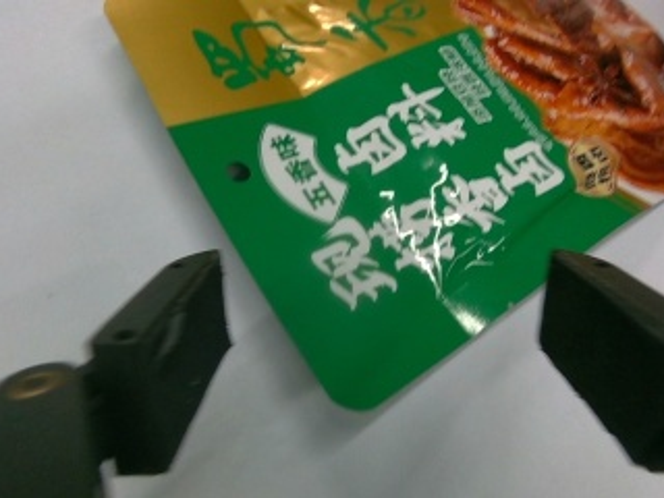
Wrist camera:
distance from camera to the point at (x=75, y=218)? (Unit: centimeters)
14.7 cm
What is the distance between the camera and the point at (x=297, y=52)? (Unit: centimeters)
17.6 cm
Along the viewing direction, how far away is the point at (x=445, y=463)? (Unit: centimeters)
13.6 cm
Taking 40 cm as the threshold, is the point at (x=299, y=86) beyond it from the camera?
No
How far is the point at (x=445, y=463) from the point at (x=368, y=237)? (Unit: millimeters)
74 mm
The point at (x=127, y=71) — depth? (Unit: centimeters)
16.9 cm
